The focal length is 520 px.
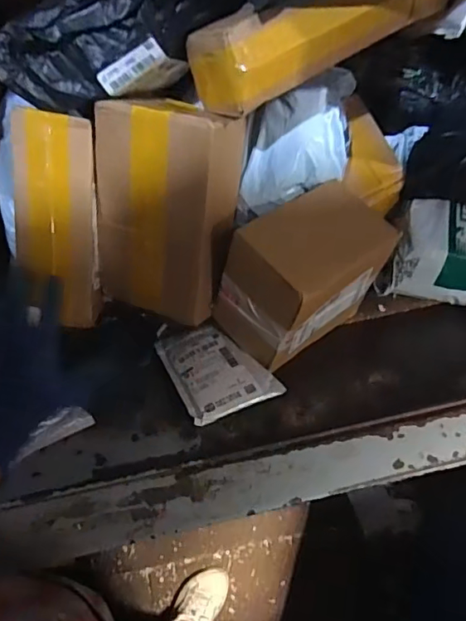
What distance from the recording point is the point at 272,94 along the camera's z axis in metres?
0.549

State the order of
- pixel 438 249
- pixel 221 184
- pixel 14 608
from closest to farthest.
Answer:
pixel 221 184
pixel 438 249
pixel 14 608

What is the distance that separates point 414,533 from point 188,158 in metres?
1.109

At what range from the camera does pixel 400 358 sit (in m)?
0.662

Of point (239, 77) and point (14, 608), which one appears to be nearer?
point (239, 77)

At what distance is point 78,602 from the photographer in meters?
0.923

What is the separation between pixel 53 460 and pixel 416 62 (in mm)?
655

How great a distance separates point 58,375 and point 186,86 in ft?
1.282

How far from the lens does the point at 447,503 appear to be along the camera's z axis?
125.4 cm

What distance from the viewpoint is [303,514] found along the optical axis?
1.280 metres

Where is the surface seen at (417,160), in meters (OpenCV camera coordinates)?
(0.245, -0.197, 0.723)

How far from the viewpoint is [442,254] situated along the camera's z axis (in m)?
0.660

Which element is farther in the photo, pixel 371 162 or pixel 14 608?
pixel 14 608

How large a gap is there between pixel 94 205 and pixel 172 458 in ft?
1.041

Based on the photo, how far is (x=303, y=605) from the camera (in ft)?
4.269

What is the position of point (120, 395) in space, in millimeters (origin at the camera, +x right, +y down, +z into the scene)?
(-142, 108, 643)

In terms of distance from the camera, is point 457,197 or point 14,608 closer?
point 457,197

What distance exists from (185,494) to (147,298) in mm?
250

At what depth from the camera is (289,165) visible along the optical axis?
0.634 m

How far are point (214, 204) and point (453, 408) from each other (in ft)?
1.146

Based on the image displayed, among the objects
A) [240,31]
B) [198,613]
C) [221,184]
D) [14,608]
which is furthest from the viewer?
[198,613]

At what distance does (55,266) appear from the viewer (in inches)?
24.58

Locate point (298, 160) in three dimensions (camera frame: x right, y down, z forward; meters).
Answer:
(0.076, -0.175, 0.635)
